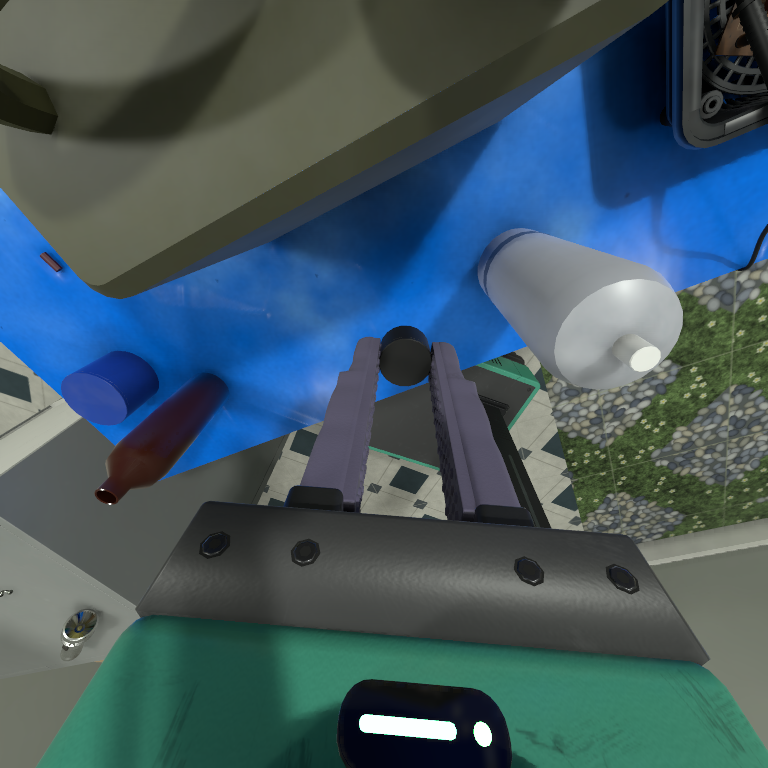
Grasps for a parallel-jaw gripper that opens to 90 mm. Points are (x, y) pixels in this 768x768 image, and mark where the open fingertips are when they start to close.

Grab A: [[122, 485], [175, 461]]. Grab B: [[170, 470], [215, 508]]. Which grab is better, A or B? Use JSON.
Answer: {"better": "A", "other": "misses"}

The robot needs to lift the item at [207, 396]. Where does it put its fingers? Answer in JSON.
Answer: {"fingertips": [[110, 443], [162, 484]]}

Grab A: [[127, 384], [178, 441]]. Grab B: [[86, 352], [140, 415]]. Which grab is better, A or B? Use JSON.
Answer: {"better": "B", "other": "finger_hits_object"}

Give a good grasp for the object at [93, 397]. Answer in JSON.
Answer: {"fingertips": [[81, 354], [148, 413]]}

